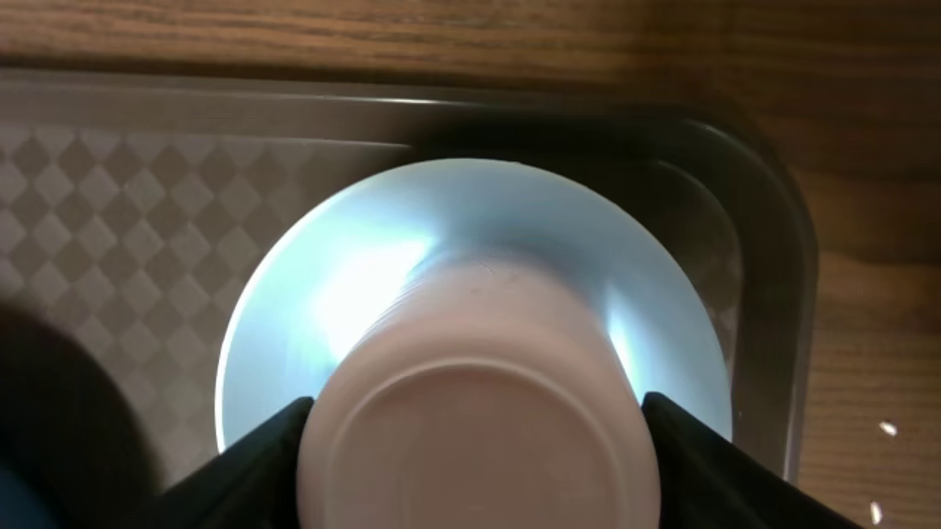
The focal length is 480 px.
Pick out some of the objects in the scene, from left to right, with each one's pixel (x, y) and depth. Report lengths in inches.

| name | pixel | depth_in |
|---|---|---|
| gray baking tray | [136, 212] | 6.6 |
| white bowl | [319, 290] | 4.7 |

